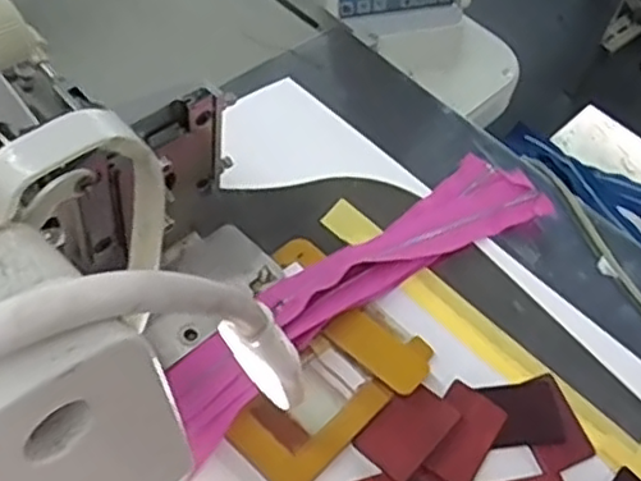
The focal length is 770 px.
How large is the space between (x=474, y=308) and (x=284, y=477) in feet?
0.493

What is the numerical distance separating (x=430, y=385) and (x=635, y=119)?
1760 millimetres

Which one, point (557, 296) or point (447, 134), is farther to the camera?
point (447, 134)

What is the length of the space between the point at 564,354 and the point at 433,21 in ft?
1.377

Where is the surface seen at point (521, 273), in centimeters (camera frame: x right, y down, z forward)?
(12.8, 2.1, 48.2)

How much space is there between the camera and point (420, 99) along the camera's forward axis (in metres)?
0.573

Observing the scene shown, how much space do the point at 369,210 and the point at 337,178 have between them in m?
0.030

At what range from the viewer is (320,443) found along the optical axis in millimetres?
404

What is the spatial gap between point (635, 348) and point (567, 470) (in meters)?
0.098

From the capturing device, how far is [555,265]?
494 millimetres

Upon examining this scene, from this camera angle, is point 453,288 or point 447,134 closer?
point 453,288

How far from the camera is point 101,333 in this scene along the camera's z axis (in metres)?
0.150

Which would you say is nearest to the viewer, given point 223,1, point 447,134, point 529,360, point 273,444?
point 273,444

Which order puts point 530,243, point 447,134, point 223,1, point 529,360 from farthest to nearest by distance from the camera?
point 223,1 > point 447,134 > point 530,243 > point 529,360

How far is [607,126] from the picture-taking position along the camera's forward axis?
962mm

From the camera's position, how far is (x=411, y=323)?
453mm

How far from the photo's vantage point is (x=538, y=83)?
74.80 inches

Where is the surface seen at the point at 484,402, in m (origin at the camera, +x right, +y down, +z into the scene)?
(0.090, 0.089, 0.423)

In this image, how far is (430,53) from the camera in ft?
2.504

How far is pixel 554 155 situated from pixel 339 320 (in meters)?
0.578

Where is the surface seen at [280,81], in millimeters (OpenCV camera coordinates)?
(-28, -117, 566)

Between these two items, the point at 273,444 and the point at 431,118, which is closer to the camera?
the point at 273,444

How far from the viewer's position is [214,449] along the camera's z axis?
0.399m
